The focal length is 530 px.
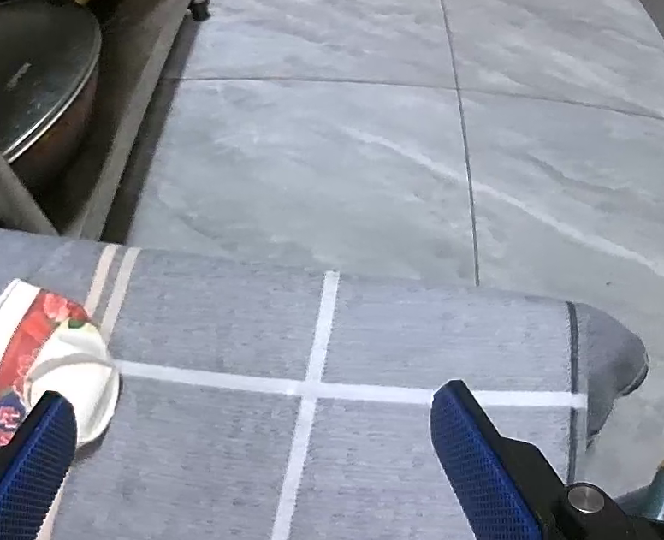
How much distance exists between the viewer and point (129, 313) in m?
0.267

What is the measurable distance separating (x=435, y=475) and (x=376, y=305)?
0.090 meters

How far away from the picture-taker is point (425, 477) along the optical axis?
0.225m

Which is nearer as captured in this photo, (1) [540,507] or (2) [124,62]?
(1) [540,507]

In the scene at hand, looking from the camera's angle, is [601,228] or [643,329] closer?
[643,329]

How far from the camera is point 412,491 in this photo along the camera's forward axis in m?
0.222

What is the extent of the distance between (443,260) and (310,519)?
37.1cm

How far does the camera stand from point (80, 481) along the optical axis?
0.223 m

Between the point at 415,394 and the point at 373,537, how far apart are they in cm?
7.0

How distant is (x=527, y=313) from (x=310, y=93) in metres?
0.499

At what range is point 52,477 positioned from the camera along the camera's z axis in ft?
0.288

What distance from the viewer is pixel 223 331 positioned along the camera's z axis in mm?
262

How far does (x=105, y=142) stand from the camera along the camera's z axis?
484 mm

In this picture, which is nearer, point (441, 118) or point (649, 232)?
point (649, 232)

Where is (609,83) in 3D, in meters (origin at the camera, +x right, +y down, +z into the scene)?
(0.437, -0.278, 0.695)

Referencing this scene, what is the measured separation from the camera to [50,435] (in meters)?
0.089

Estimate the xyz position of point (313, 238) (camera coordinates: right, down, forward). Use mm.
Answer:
(-19, -34, 560)

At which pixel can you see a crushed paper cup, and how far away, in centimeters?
[38,368], 21.7 centimeters
